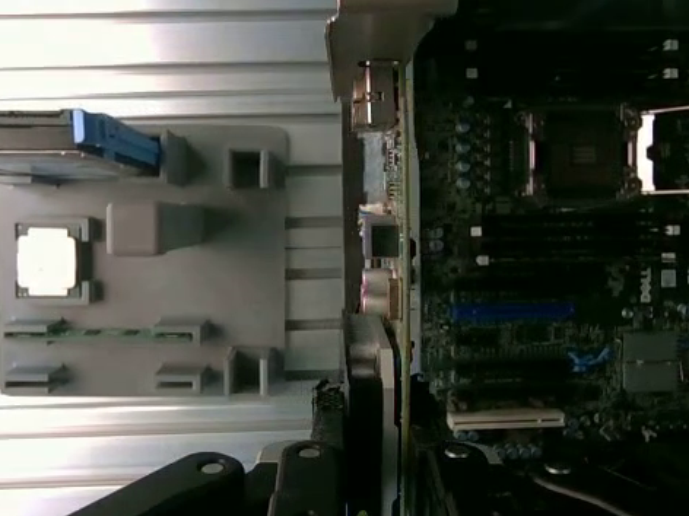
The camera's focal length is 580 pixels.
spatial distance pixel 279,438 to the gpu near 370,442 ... 34.2 cm.
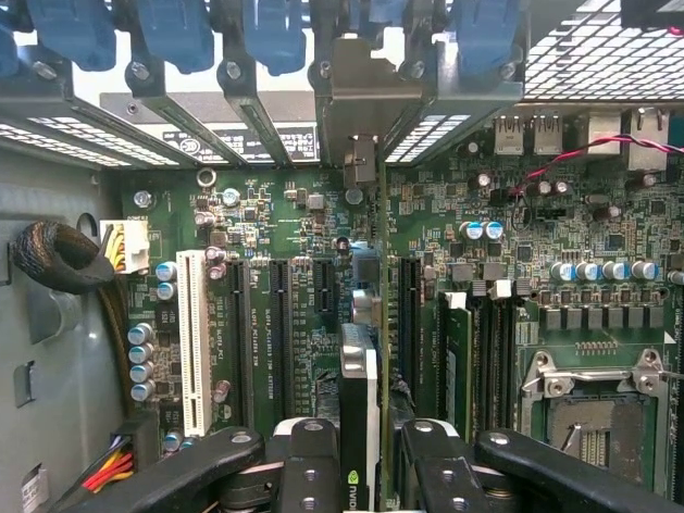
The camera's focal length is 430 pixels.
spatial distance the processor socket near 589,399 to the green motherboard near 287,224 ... 17.4 cm.
